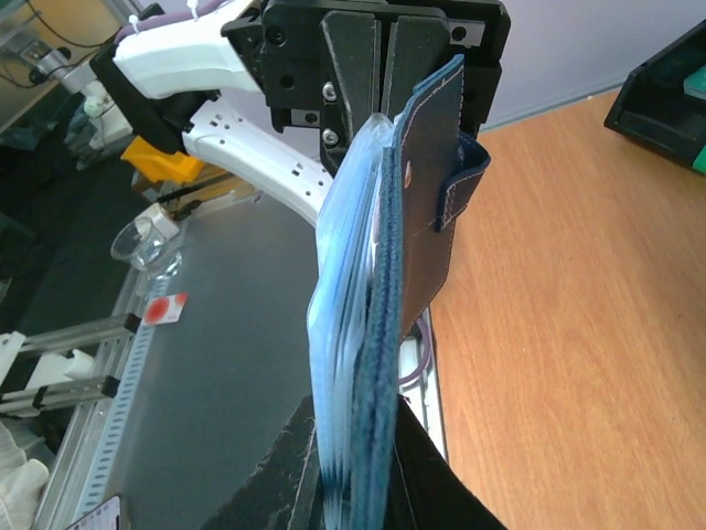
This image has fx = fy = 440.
Q: Give me the range from the camera to the spot at 43,305.
A. 262.8 cm B. 520.8 cm C. 132.6 cm D. 66.9 cm
A: A
Q: Next: depth of the spot at 190,248 minus depth of the spot at 642,257.
A. 35.5 cm B. 77.1 cm
A: A
Q: Find the distance between the spot at 239,57 and the camera.
A. 31.4 cm B. 20.3 cm C. 75.5 cm D. 48.7 cm
A: A
Q: Between the spot at 24,319 and the spot at 114,18, which is nearer the lens?
A. the spot at 24,319 B. the spot at 114,18
A: B
Q: How far apart, point to point, are the spot at 143,455 and the spot at 24,319?
A. 265.9 cm B. 98.1 cm C. 161.5 cm
A: A
Q: What's the depth to the spot at 143,455?
A. 37.5 cm B. 58.7 cm
A: B
Q: Can you measure the spot at 239,57 to the spot at 43,305?
A. 295.7 cm B. 147.6 cm C. 209.0 cm D. 104.3 cm
A: A
Q: Work out how far the spot at 114,18 is from the spot at 190,248.
A. 149.7 cm B. 76.1 cm C. 294.4 cm D. 38.7 cm
A: D
